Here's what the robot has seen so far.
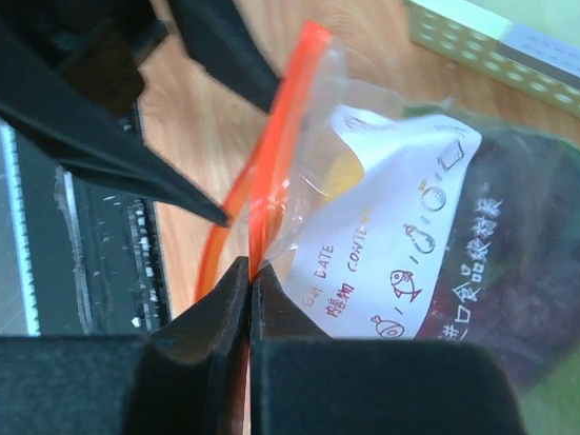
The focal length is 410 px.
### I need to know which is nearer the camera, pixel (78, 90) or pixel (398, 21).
pixel (78, 90)

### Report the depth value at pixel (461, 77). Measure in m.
0.279

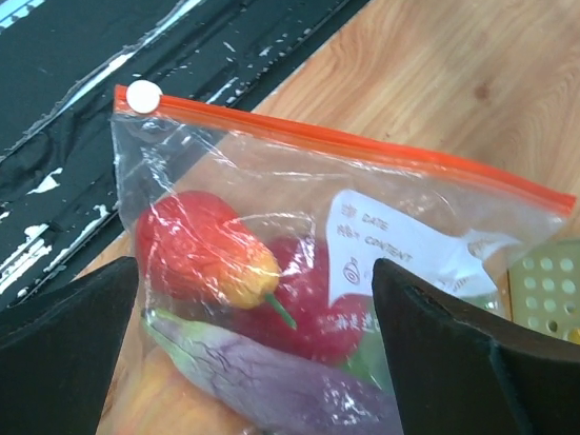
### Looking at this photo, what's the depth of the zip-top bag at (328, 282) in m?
0.185

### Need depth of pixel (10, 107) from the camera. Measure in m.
0.223

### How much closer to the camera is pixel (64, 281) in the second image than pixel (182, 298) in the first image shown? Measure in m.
0.089

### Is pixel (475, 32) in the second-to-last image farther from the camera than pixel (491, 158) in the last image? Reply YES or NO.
NO.

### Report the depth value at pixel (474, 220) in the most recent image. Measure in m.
0.219

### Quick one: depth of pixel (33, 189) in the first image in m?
0.351

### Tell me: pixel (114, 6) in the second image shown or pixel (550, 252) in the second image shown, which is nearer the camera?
pixel (114, 6) in the second image shown

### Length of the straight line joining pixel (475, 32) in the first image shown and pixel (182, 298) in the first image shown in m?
0.261

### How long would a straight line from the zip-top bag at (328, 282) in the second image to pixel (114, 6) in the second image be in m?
0.213

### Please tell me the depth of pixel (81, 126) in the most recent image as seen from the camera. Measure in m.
0.237

